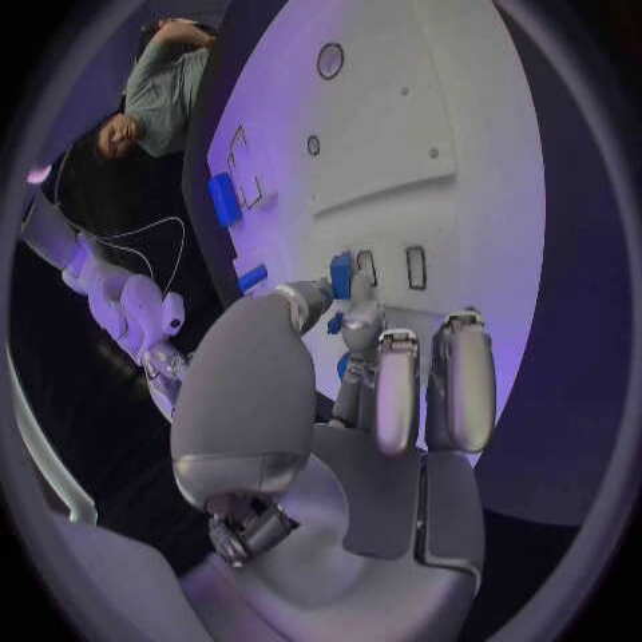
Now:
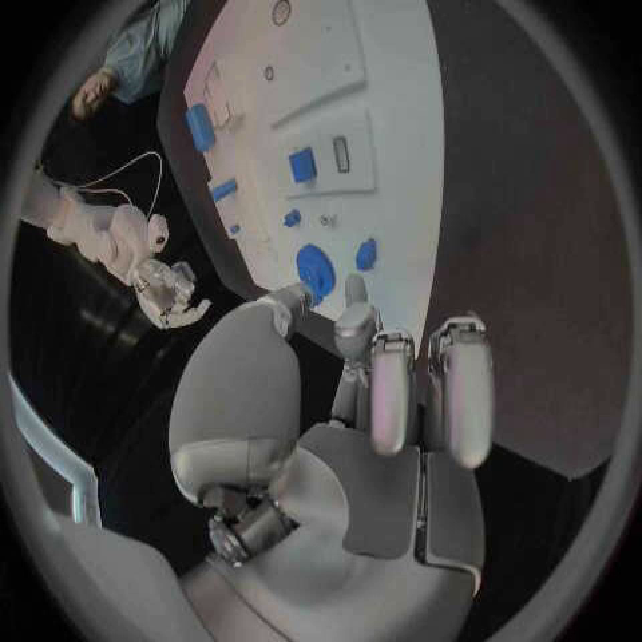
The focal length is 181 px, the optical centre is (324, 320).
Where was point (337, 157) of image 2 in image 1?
[407, 268]
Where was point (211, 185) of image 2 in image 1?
[237, 267]
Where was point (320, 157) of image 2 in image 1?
[381, 263]
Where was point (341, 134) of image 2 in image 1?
[415, 240]
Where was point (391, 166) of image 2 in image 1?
[472, 283]
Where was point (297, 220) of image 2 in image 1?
[343, 326]
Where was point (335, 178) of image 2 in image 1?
[401, 292]
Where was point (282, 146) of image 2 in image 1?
[330, 241]
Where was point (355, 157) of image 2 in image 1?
[431, 271]
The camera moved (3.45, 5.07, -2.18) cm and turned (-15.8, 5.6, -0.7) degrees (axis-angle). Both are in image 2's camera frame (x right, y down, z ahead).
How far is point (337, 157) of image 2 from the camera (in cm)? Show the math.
Same point in image 1: (407, 268)
Lens distortion: too large to triangulate
Depth ≈ 12.7 cm
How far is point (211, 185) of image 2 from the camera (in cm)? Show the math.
Same point in image 1: (237, 267)
Lens distortion: too large to triangulate
Depth ≈ 26.3 cm
